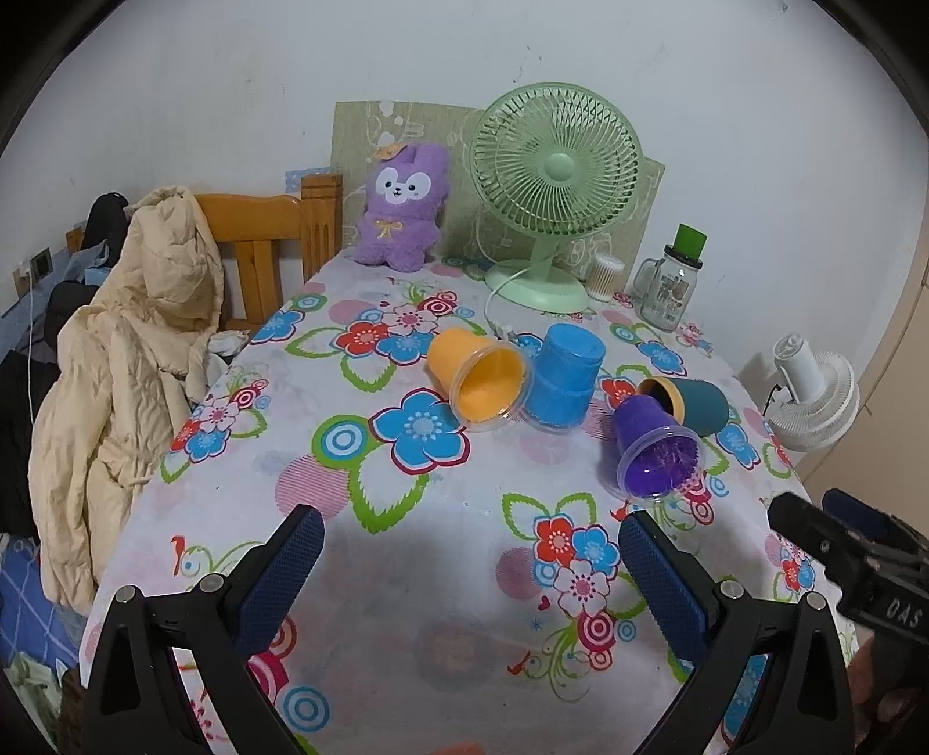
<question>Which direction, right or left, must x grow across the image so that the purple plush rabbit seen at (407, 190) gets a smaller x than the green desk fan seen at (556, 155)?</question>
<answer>Right</answer>
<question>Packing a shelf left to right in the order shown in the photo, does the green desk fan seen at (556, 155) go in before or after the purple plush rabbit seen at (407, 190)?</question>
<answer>After</answer>
